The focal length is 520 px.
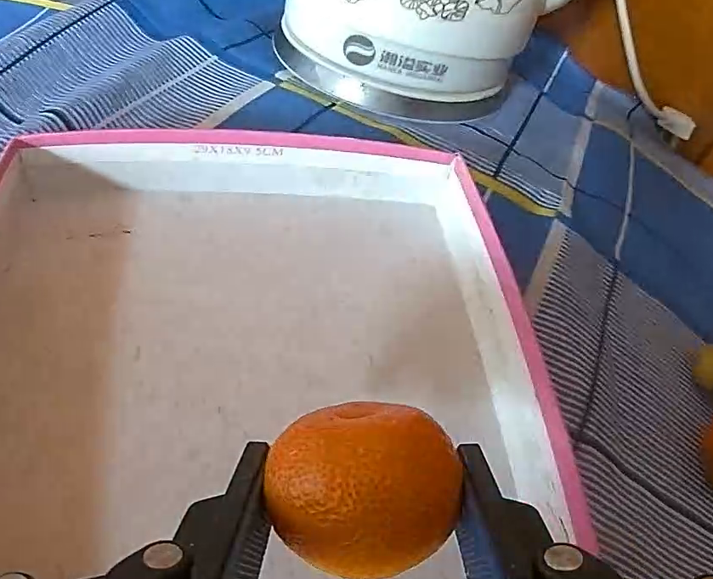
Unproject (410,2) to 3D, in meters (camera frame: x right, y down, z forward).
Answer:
(0.025, -0.140, 0.226)

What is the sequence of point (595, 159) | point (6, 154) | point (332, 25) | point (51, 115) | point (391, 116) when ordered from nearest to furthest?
1. point (6, 154)
2. point (51, 115)
3. point (332, 25)
4. point (391, 116)
5. point (595, 159)

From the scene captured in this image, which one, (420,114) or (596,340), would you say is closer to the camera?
(596,340)

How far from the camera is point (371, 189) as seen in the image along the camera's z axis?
0.708 ft

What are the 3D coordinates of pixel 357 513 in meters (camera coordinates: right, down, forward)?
(0.000, 0.039, 0.086)

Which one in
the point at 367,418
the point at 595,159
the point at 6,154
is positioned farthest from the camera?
the point at 595,159

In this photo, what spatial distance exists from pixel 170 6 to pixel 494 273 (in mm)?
268

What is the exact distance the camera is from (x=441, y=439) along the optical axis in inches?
4.03

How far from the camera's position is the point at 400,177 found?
0.211 metres

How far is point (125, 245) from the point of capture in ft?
0.593

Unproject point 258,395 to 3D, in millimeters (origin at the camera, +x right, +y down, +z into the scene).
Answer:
(-31, 33, 159)

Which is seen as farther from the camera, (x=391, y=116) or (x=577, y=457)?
(x=391, y=116)

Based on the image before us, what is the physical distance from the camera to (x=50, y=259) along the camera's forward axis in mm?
169

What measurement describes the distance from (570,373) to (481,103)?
0.580 ft

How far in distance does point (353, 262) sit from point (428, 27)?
0.131 meters

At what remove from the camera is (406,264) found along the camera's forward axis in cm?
20.5

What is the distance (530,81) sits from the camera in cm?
35.7

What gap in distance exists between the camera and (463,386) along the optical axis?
17.7 centimetres

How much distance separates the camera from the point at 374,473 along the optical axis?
90 mm

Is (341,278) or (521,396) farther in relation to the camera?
(341,278)

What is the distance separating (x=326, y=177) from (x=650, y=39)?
0.332 meters

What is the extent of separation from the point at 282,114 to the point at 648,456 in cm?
23.3

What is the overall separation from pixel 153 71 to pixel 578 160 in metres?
0.255
